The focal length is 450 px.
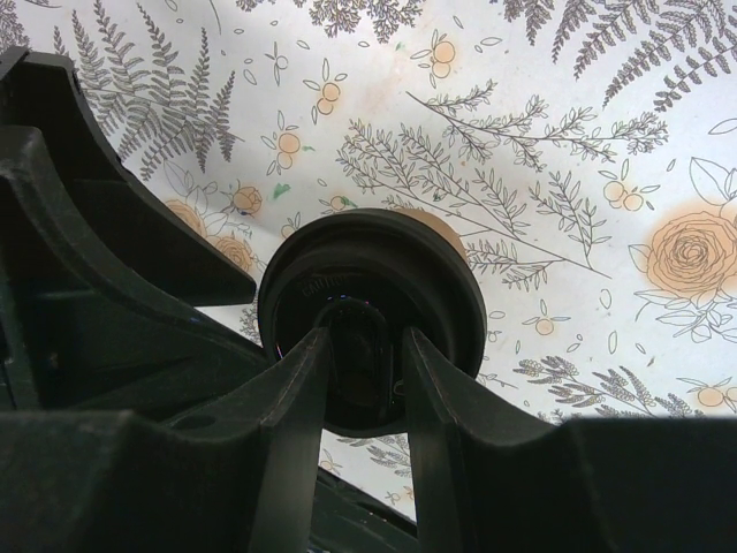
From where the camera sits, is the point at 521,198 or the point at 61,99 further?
the point at 521,198

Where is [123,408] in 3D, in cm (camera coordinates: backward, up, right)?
(-15.1, -4.3, -8.2)

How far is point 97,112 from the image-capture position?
28.2 centimetres

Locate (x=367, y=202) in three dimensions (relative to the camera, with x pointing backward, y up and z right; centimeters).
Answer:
(-25.1, 4.4, -0.1)

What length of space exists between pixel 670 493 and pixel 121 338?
145 mm

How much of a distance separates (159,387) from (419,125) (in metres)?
0.170

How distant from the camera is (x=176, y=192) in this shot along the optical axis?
0.931 feet

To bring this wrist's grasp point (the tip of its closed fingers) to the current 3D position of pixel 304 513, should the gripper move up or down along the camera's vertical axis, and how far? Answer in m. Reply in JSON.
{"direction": "down", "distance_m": 0.033}

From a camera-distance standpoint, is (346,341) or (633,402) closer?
(346,341)

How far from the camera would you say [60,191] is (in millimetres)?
110

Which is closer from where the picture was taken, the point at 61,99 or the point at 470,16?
the point at 61,99

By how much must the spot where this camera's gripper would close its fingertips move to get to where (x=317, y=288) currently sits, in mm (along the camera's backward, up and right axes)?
(-3, 17, -16)

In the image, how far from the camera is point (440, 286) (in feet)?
0.496

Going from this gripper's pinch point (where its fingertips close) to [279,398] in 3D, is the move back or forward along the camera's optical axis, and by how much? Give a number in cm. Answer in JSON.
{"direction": "back", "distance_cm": 6.1}

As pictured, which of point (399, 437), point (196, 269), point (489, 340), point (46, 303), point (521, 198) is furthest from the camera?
point (399, 437)

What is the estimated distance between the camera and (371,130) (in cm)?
23.9

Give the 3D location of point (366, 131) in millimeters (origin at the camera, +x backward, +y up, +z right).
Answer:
(-239, 79, -1)

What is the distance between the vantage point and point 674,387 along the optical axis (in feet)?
0.770

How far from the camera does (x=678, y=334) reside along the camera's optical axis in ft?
0.742

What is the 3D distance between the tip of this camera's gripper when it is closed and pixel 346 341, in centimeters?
0.8

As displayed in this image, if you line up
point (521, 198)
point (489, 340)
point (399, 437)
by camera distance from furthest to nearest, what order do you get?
point (399, 437), point (489, 340), point (521, 198)

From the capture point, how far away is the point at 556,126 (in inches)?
8.40

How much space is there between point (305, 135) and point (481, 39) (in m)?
0.101

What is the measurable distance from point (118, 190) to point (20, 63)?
0.047 metres

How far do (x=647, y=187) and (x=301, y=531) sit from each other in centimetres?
20.9

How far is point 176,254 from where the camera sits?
0.194 metres

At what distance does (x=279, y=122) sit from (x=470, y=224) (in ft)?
0.391
